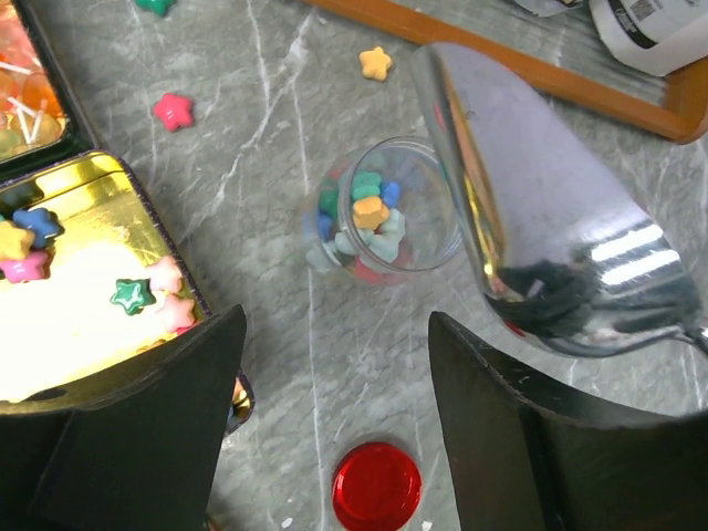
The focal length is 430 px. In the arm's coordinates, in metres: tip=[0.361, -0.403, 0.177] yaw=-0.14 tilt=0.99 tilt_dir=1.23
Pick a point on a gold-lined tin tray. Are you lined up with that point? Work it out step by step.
Gold-lined tin tray: at (77, 333)
Where the gripper would land if lowered straight down: (277, 310)
Error right in the image ≈ -0.120 m
Error up in the image ≈ -0.015 m
Image right, in the arm's axes = (cos(yaw), sin(yaw)) = (cos(-0.14), sin(-0.14)) = (0.990, -0.140)
Image up, in the arm's axes = (-sin(yaw), cos(yaw)) = (0.140, 0.990)
Move = error right * image right + error up * image up = -0.120 * (0.990, -0.140) + (-0.015) * (0.140, 0.990) = (-0.121, 0.002) m
Goal = tip + move = (0.361, -0.403) + (-0.121, 0.002) = (0.240, -0.401) m
Length of the move = sqrt((-0.121)^2 + 0.002^2) = 0.121 m
Lined up (within 0.02 m)? 0.121 >= 0.02, so no
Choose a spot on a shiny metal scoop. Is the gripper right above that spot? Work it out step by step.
Shiny metal scoop: at (531, 199)
Where the gripper would land if lowered straight down: (277, 310)
Error right in the image ≈ 0.028 m
Error up in the image ≈ 0.029 m
Image right, in the arm's axes = (cos(yaw), sin(yaw)) = (cos(-0.14), sin(-0.14)) = (0.990, -0.140)
Image up, in the arm's axes = (-sin(yaw), cos(yaw)) = (0.140, 0.990)
Move = error right * image right + error up * image up = 0.028 * (0.990, -0.140) + 0.029 * (0.140, 0.990) = (0.032, 0.025) m
Goal = tip + move = (0.361, -0.403) + (0.032, 0.025) = (0.393, -0.378) m
Length of the move = sqrt(0.032^2 + 0.025^2) = 0.041 m
Lined up (within 0.02 m)? 0.041 >= 0.02, so no
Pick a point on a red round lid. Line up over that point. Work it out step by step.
Red round lid: at (376, 485)
Where the gripper would land if lowered straight down: (277, 310)
Error right in the image ≈ 0.073 m
Error up in the image ≈ -0.124 m
Image right, in the arm's axes = (cos(yaw), sin(yaw)) = (cos(-0.14), sin(-0.14)) = (0.990, -0.140)
Image up, in the arm's axes = (-sin(yaw), cos(yaw)) = (0.140, 0.990)
Move = error right * image right + error up * image up = 0.073 * (0.990, -0.140) + (-0.124) * (0.140, 0.990) = (0.055, -0.133) m
Goal = tip + move = (0.361, -0.403) + (0.055, -0.133) = (0.416, -0.536) m
Length of the move = sqrt(0.055^2 + (-0.133)^2) = 0.144 m
Lined up before the move (within 0.02 m)? 0.144 >= 0.02, so no
